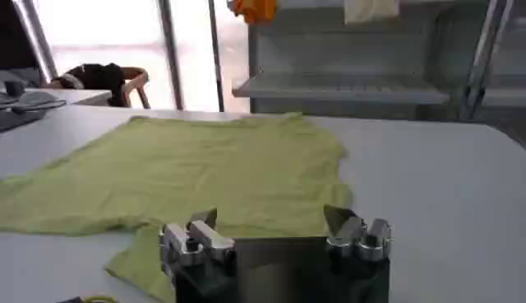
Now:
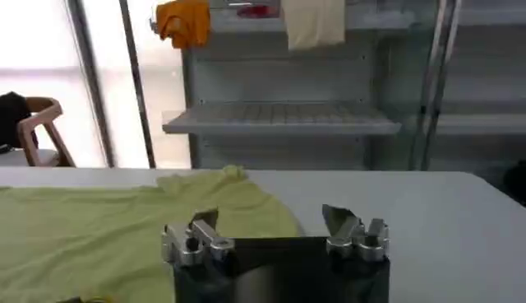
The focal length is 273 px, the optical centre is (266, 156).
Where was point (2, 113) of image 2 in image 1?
[107, 79]
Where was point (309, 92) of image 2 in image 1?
[363, 64]
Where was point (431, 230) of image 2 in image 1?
[435, 154]
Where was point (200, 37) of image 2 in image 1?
[267, 13]
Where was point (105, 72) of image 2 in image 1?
[182, 45]
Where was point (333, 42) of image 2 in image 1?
[387, 15]
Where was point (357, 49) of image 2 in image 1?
[414, 22]
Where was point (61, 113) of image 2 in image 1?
[148, 79]
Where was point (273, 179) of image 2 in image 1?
[324, 122]
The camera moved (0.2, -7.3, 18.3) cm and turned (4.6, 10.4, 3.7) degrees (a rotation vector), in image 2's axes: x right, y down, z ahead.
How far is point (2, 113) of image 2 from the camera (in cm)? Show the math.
In image 1: (107, 79)
Lens distortion: small
Without the rotation = (107, 79) rotated by (-4.6, -10.4, -3.7) degrees = (31, 107)
Disparity in x = 31 - 2 = 29 px
Pixels from centre = 31 - 266 = -235 px
Depth = (focal length · move right - pixels from centre · move ahead) / disparity = (273 · 0.2 - (-235) · 18.3) / 29 = (54.6 - (-4300.5)) / 29 = 4355.1 / 29 = 150.2 cm
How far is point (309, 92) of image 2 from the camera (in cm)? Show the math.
In image 1: (363, 64)
Lens distortion: small
Without the rotation = (363, 64) rotated by (-4.6, -10.4, -3.7) degrees = (304, 87)
Disparity in x = 304 - 309 = -5 px, too small to triangulate
Depth ≈ 133.8 cm
